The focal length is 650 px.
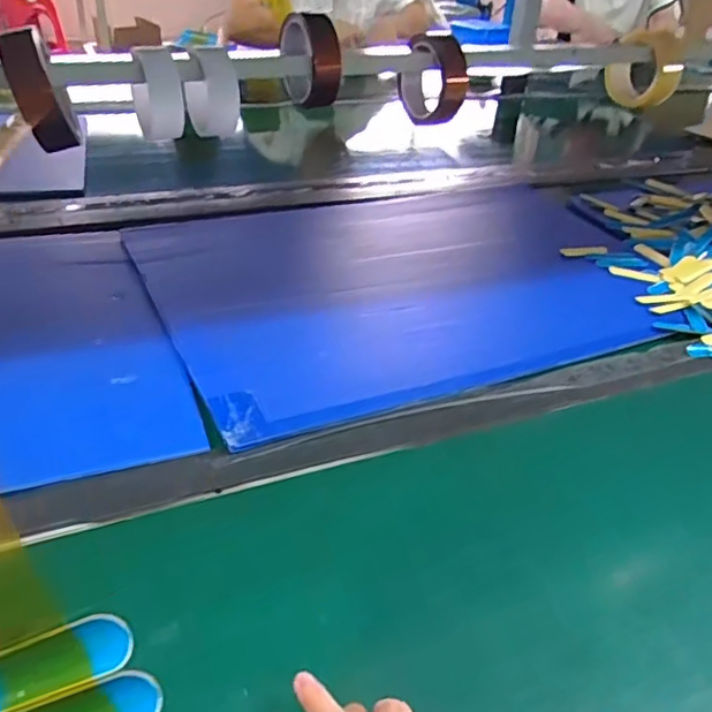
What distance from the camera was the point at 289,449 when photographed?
1.513 feet

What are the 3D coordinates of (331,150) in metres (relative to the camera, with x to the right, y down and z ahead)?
(-0.075, -0.624, 1.959)

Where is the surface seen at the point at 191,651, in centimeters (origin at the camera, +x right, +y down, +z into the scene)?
(-8.5, 15.3, 33.4)

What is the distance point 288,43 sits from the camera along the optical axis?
71.0cm

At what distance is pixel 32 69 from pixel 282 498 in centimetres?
41.3

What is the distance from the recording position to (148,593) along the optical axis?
13.99 inches

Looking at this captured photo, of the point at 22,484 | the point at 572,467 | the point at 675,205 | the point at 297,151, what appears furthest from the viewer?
the point at 297,151

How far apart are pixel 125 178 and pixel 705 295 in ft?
3.204

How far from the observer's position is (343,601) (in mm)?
365

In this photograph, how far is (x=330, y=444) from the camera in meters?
0.469

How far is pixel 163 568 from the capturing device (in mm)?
371

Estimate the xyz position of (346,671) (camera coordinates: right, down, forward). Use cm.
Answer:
(-0.5, 16.5, 33.9)

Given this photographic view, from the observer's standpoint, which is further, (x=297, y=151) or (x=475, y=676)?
(x=297, y=151)

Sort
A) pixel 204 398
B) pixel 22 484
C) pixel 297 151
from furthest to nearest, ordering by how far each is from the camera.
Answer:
pixel 297 151, pixel 204 398, pixel 22 484

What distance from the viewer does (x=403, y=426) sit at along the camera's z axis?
19.08 inches

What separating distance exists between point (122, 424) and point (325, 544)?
0.181 meters

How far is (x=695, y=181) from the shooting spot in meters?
1.192

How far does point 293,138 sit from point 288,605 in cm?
172.8

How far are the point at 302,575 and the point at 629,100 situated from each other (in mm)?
898

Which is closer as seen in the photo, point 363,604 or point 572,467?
point 363,604

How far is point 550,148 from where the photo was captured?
2.251 meters

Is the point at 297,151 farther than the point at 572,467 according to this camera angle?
Yes

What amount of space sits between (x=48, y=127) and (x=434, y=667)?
0.523 metres
